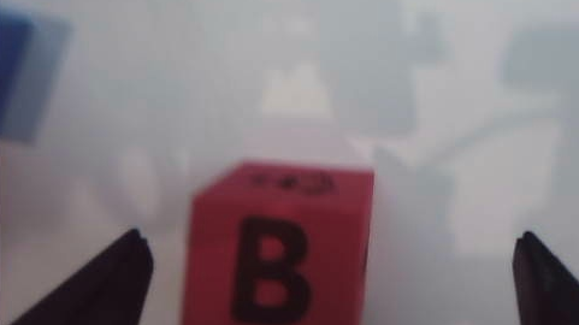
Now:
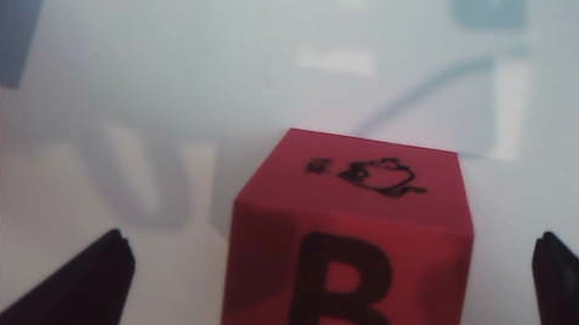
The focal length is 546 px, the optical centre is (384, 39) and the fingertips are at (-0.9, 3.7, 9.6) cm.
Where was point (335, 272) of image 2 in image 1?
[268, 244]
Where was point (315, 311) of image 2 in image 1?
[252, 275]
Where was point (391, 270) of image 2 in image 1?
[307, 241]
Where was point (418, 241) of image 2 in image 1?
[324, 217]
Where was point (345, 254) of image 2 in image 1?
[274, 230]
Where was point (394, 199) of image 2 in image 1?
[313, 195]
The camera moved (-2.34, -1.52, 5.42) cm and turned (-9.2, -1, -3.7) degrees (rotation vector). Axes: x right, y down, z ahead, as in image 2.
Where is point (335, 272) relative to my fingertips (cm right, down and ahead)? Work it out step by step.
In image 1: (268, 244)
Lens distortion: small
With the camera's turn undone = (268, 244) rotated by (9.2, 1, 3.7) degrees = (273, 141)
Disparity in y = 141 - 272 = -131 px
Pixels from centre = 141 - 39 = 102 px
Depth = (focal length × move down - pixels from centre × move ahead) / disparity = (546 × (-1.52) - 102 × 5.42) / (-131) = (-829.92 - 552.84) / (-131) = -1382.76 / (-131) = 10.6 cm
Right of the camera = (x - centre x) × depth / focal length = (335 - 384) × 10.6 / 546 = -1.0 cm
Down from the camera = (y - centre y) × depth / focal length = (272 - 39) × 10.6 / 546 = 4.5 cm
From the fingertips = (right, down, depth) - fingertips = (-1.0, 4.5, 10.6) - (-0.9, 3.7, 9.6) = (-0.1, 0.8, 1.0) cm
Between the fingers? maybe
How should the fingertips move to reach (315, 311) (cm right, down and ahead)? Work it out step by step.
In image 1: (252, 275)
Lens distortion: small
With the camera's turn undone = (252, 275) rotated by (9.2, 1, 3.7) degrees = (257, 168)
Disparity in y = 168 - 311 = -143 px
Pixels from centre = 168 - 39 = 129 px
Depth = (focal length × move down - pixels from centre × move ahead) / disparity = (546 × (-1.52) - 129 × 5.42) / (-143) = (-829.92 - 699.18) / (-143) = -1529.1 / (-143) = 10.7 cm
Right of the camera = (x - centre x) × depth / focal length = (315 - 384) × 10.7 / 546 = -1.4 cm
Down from the camera = (y - centre y) × depth / focal length = (311 - 39) × 10.7 / 546 = 5.3 cm
From the fingertips = (right, down, depth) - fingertips = (-1.4, 5.3, 10.7) - (-0.9, 3.7, 9.6) = (-0.5, 1.6, 1.1) cm
Between the fingers? no
